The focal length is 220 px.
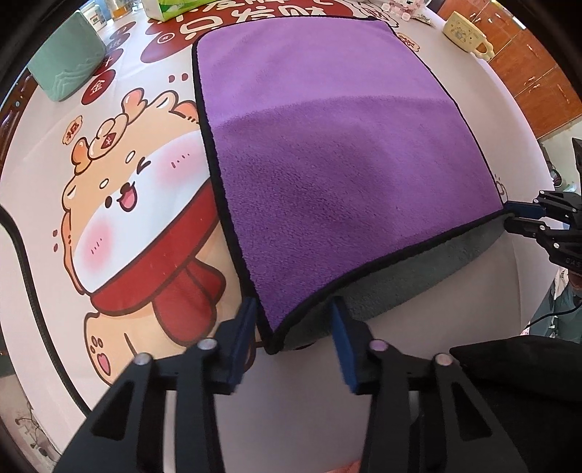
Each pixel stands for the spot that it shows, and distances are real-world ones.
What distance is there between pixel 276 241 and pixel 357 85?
0.16m

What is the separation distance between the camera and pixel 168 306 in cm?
13.1

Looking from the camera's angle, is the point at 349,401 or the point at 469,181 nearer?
the point at 349,401

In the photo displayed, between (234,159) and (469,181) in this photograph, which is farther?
(469,181)

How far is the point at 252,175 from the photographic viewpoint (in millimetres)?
141

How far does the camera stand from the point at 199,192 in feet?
0.46

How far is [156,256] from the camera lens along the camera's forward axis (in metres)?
0.13

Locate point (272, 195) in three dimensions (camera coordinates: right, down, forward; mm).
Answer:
(-11, -33, 141)

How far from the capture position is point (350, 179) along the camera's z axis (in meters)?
0.15

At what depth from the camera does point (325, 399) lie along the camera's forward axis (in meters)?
0.13

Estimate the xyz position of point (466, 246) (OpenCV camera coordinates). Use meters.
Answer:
(0.143, 0.000, 0.139)

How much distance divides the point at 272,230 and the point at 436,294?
0.459 feet

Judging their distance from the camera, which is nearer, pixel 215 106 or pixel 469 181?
pixel 215 106

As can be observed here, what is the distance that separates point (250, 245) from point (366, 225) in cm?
7.8

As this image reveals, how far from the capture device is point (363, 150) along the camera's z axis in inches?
6.01

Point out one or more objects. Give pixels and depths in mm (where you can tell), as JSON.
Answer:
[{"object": "tablecloth", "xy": [127, 189], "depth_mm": 136}, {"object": "yellow mug", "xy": [467, 31]}, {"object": "purple towel", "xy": [327, 153], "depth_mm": 149}]

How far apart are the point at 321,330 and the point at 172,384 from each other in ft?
0.29

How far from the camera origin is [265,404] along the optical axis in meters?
0.13
